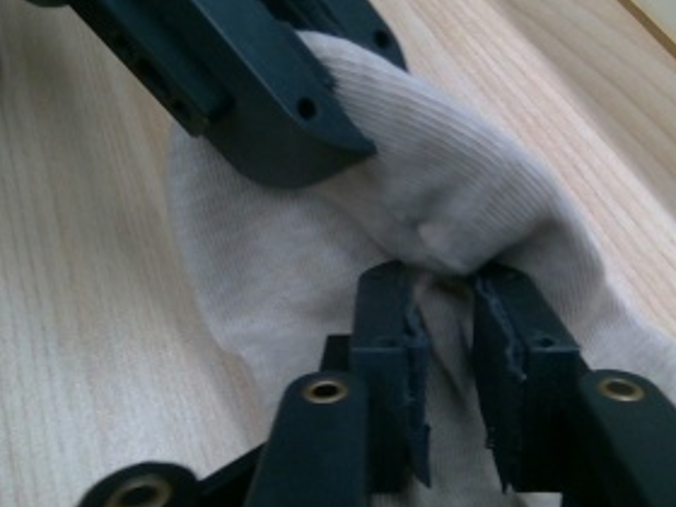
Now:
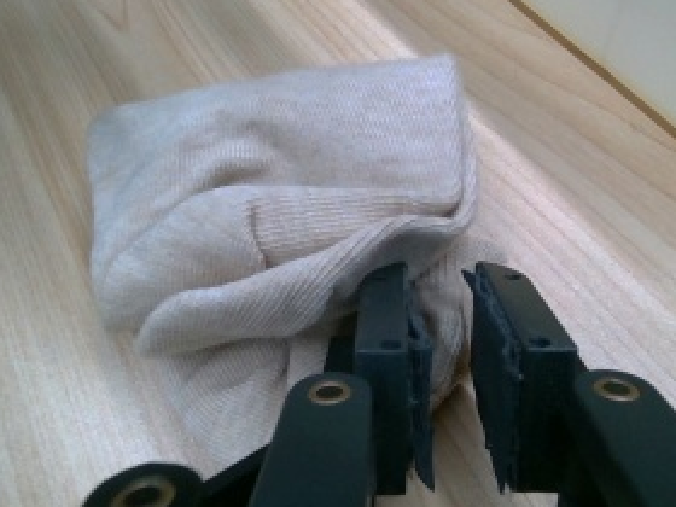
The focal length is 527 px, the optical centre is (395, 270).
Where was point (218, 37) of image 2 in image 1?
hidden
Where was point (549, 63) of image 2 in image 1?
out of view
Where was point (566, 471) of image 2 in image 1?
on the gripper
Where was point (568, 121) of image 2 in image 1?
out of view
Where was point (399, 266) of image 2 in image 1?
on the gripper
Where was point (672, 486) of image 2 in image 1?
on the gripper
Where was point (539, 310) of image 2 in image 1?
on the gripper
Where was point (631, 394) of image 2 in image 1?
on the gripper
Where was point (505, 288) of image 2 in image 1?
on the gripper
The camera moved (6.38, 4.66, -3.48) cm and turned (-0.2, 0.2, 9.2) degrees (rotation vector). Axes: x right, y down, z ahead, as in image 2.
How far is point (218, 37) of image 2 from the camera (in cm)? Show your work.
Same point in image 1: hidden, so can't triangulate
Estimated depth ~ 17.7 cm
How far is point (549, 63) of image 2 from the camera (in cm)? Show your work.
Same point in image 1: out of view, so can't triangulate
Estimated depth ~ 16.7 cm
